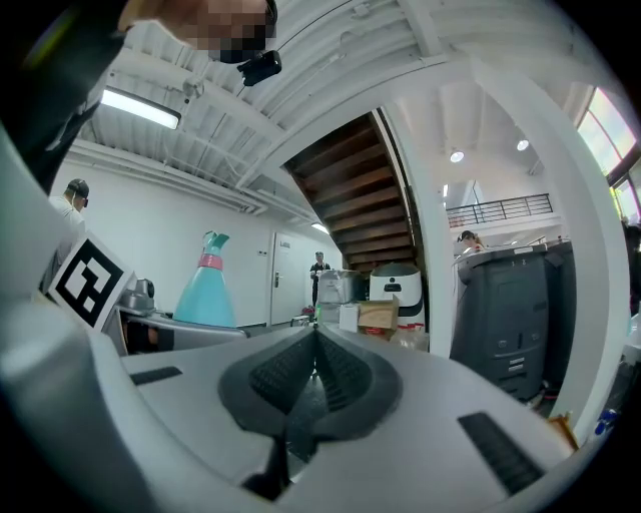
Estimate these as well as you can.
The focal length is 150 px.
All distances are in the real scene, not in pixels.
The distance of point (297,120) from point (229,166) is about 1.34 meters.
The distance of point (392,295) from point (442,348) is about 0.81 meters.
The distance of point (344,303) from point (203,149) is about 2.83 meters.
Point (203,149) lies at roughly 1.54 meters from the camera.
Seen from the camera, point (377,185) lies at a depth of 1.77 meters.
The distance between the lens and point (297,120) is 1.35 meters.
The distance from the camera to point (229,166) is 1.98 meters.
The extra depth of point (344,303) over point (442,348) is 1.28 meters.
